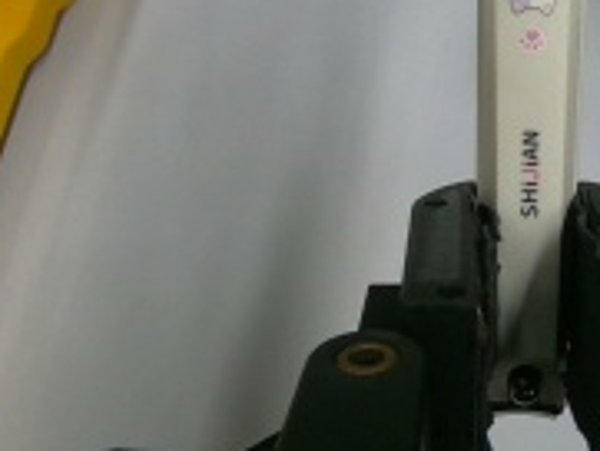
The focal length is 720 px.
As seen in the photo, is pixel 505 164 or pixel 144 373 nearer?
pixel 505 164

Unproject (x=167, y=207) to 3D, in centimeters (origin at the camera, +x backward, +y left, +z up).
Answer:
(-28.3, 4.7, 0.7)

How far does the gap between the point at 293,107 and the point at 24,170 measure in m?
0.10

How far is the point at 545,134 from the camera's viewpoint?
86 mm

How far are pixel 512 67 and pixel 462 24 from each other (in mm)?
208

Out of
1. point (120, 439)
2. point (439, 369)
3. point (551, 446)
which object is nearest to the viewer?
point (439, 369)

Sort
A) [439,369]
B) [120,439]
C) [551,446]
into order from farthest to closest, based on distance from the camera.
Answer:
[120,439], [551,446], [439,369]

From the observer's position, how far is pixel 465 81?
0.28 m

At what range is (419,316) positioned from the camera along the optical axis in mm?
73

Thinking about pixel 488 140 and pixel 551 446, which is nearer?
pixel 488 140

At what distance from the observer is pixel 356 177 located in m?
0.27

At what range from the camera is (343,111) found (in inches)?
11.05

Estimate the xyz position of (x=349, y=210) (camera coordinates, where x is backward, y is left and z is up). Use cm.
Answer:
(-27.1, -2.0, 0.6)

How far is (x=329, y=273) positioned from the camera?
267 millimetres

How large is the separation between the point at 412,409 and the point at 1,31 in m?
0.26

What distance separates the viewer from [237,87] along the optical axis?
0.29m

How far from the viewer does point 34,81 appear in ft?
0.99

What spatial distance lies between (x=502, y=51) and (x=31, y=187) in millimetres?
239

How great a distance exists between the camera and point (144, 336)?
27.2cm

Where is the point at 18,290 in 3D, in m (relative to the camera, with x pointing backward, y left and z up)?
(-0.284, 0.097, -0.023)

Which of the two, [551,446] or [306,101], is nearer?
[551,446]

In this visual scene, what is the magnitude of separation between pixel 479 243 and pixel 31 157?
0.796 ft

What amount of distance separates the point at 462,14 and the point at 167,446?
19.5 cm
